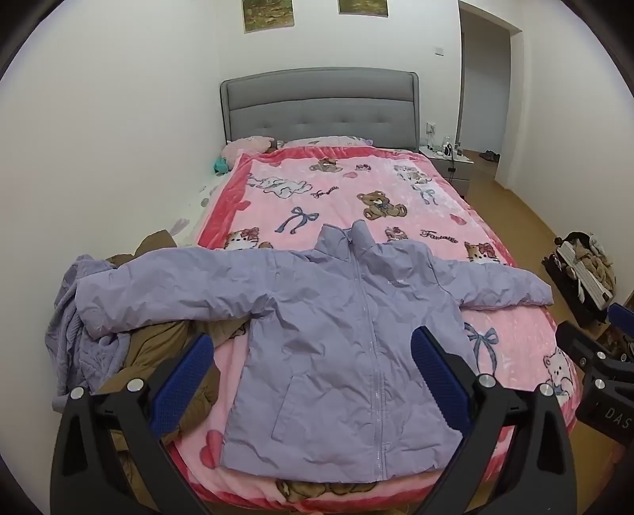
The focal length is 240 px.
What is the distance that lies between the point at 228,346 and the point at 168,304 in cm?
19.8

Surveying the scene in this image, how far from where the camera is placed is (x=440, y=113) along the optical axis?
64.87 inches

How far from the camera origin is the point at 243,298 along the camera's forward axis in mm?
514

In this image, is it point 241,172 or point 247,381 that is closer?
point 247,381

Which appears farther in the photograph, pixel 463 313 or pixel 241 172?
pixel 241 172

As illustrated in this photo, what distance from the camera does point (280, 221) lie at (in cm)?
91.0

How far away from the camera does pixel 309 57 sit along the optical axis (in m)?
1.39

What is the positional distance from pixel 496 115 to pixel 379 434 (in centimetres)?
456.4

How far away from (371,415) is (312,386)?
0.416 ft

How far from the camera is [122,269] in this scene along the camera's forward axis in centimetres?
38.7

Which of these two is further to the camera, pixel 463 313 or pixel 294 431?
pixel 463 313

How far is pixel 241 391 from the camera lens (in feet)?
1.36

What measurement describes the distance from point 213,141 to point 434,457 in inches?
77.16

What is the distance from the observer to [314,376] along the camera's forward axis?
44.2cm

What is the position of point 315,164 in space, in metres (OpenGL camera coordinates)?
(0.013, 0.599, -1.351)

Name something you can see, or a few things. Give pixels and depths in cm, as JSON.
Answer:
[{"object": "lavender zip jacket", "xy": [337, 357], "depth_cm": 46.0}]

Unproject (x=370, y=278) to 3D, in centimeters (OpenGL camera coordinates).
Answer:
(15.3, -3.1, -63.9)

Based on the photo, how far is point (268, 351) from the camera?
1.574ft
